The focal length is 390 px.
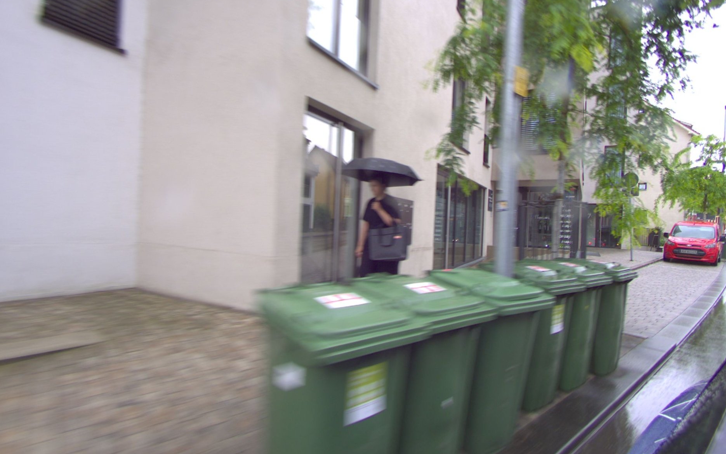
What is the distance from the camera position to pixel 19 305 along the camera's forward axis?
4681 mm

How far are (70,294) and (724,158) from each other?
26.6 metres

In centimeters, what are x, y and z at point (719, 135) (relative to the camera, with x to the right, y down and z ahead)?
(1779, -437, 1920)

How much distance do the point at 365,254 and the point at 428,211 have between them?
185 inches

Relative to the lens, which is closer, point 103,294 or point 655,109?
point 655,109

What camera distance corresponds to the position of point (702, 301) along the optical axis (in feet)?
26.1

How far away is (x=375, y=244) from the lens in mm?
4542

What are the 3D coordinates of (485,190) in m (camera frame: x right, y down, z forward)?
(4.59, -1.32, 14.44)

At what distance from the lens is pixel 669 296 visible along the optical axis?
830 cm

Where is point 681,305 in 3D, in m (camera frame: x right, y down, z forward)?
(6.23, 1.46, 7.55)

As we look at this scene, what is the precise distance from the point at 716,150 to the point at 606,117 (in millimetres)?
21320

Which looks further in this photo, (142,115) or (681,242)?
(681,242)

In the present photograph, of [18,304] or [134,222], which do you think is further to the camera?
[134,222]

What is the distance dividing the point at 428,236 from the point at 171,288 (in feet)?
18.6

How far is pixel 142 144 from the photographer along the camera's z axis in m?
6.09

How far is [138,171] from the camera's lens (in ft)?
20.0

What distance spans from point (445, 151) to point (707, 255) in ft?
55.0

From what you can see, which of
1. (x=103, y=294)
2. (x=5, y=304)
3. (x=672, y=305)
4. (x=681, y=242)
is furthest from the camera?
(x=681, y=242)

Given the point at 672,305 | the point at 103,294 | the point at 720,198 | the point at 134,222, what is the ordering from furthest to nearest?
the point at 720,198, the point at 672,305, the point at 134,222, the point at 103,294

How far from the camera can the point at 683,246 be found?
16.2 metres

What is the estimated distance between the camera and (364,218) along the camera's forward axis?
4.93 meters

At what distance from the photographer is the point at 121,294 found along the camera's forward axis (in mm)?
5546

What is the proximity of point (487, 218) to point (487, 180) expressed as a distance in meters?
1.36
